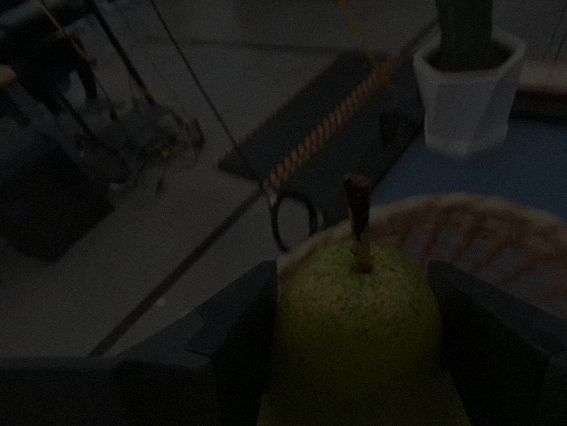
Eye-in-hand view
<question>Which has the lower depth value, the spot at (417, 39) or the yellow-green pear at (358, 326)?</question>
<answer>the yellow-green pear at (358, 326)</answer>
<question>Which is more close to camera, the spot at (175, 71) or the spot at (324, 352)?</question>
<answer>the spot at (324, 352)</answer>
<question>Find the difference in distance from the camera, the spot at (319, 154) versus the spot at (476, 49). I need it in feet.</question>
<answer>5.4 ft</answer>
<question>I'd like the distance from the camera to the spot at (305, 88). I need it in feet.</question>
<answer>9.0 ft</answer>
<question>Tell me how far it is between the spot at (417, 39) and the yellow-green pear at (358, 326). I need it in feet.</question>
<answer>10.2 ft</answer>
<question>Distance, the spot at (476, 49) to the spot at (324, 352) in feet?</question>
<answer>1.7 ft</answer>
